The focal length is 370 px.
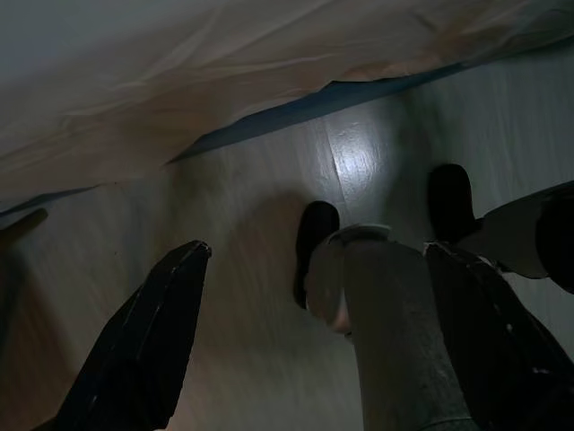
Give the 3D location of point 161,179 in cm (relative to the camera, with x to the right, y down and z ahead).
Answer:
(-22.0, -6.1, 62.2)

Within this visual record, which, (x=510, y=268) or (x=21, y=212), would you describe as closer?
(x=510, y=268)

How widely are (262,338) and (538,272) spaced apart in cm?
47.8

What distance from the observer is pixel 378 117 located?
632mm

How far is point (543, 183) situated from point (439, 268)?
69.0cm

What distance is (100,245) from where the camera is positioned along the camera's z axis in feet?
2.097

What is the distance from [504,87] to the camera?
24.04 inches

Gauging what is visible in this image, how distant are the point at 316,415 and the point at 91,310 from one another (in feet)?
1.577

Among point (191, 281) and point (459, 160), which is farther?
point (459, 160)

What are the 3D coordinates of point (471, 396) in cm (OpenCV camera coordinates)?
(4.3, 4.3, 8.5)

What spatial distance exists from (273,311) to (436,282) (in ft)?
1.991

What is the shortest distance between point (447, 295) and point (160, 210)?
0.600m

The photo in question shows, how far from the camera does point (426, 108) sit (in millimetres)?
635

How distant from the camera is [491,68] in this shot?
61.9cm

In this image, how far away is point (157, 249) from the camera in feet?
2.125

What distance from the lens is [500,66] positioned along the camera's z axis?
611 mm

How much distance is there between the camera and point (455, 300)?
9.3cm

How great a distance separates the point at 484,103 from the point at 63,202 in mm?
746

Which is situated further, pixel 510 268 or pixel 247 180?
pixel 247 180

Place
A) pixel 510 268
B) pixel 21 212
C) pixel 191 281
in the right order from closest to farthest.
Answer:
1. pixel 191 281
2. pixel 510 268
3. pixel 21 212

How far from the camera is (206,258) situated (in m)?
0.110

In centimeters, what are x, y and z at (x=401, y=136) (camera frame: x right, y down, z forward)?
(19.5, -13.7, 63.5)

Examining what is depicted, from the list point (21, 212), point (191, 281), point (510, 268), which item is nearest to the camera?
point (191, 281)
